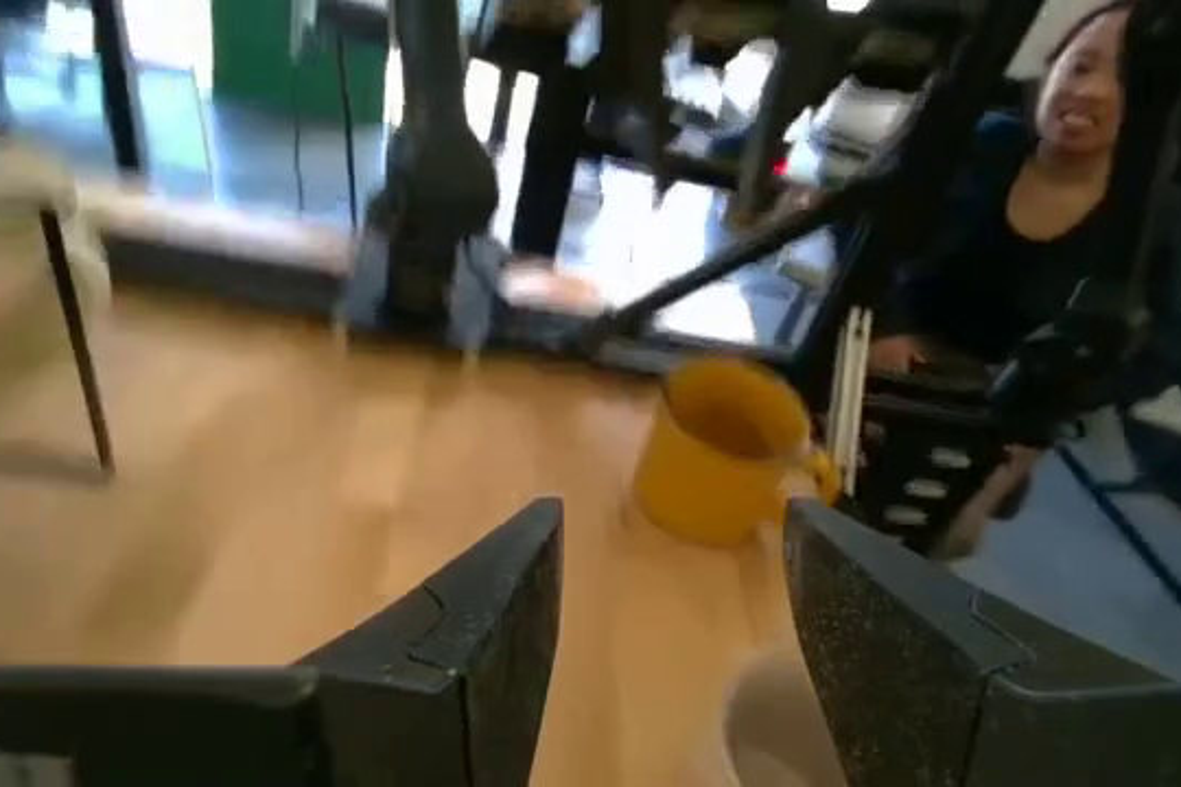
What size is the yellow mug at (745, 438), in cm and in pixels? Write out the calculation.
Physical span ≈ 13.4 cm
Opposite edges: (634, 485), (806, 413)
Span in the image = √((806 − 634)² + (485 − 413)²) = 186 px
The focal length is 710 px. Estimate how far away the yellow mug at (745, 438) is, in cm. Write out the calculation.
Distance from the camera = focal length × physical span / span in the image = 710 × 13.4 / 186 = 51.2 cm
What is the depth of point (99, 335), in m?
0.527
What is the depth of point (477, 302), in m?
0.645
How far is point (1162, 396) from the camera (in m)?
1.255
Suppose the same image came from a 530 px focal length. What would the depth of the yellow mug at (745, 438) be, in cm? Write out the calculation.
Distance from the camera = focal length × physical span / span in the image = 530 × 13.4 / 186 = 38.2 cm
